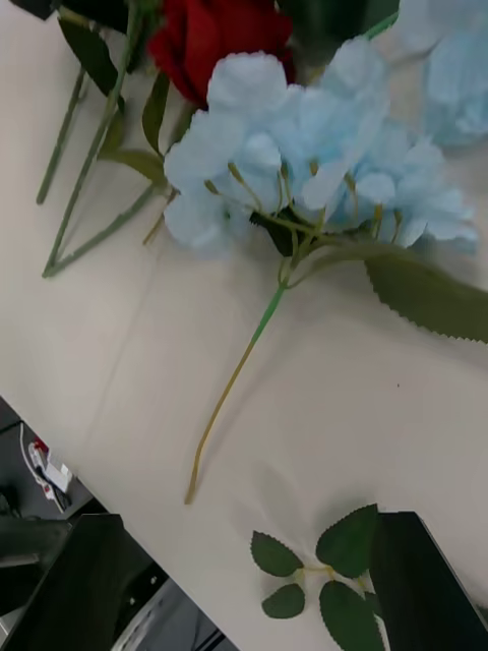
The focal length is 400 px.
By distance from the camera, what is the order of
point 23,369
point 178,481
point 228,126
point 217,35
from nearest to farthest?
point 228,126 → point 217,35 → point 178,481 → point 23,369

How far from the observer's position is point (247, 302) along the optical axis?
0.30m

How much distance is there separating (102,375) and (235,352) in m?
0.14

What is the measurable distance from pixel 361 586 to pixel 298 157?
263 millimetres

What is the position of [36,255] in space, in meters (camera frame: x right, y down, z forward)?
(-0.213, -0.075, 0.417)

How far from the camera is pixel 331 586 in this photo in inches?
10.41

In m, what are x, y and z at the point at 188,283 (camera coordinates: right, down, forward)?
(-0.040, -0.035, 0.322)

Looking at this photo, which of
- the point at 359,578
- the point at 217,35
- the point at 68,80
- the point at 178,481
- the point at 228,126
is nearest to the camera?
the point at 228,126

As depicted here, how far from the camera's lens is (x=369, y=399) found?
256 millimetres

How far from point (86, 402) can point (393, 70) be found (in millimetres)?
363

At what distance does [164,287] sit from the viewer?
1.098 feet

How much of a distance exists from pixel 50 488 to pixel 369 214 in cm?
165.9

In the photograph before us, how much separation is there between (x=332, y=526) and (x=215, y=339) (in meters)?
0.15

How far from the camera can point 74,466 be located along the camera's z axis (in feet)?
1.30

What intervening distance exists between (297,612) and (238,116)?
12.42 inches

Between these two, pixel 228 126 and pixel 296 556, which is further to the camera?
pixel 296 556

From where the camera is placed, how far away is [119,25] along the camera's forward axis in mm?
323

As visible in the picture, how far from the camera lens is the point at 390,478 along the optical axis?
0.25 meters

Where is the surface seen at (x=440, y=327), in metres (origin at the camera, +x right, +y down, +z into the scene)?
(0.114, 0.000, 0.224)

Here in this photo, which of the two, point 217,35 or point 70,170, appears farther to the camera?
point 70,170

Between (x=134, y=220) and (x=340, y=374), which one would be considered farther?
(x=134, y=220)

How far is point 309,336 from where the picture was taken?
0.27m

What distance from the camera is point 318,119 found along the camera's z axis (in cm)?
17.6
